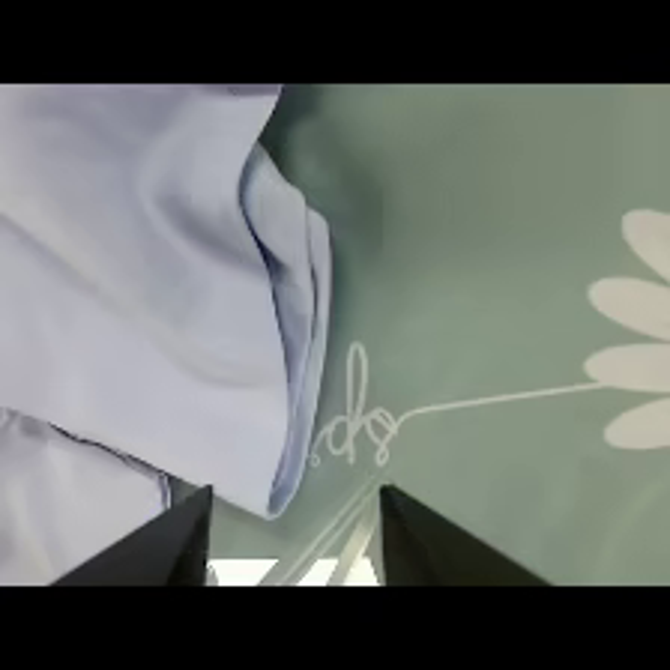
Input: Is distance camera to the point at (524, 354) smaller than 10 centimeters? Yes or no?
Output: no
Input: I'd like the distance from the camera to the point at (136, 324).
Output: Its depth is about 29.0 centimeters.
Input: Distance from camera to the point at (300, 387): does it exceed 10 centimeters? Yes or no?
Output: yes
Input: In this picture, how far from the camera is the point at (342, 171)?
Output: Its depth is about 22.5 centimeters.
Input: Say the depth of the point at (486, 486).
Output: Roughly 24.1 centimeters.
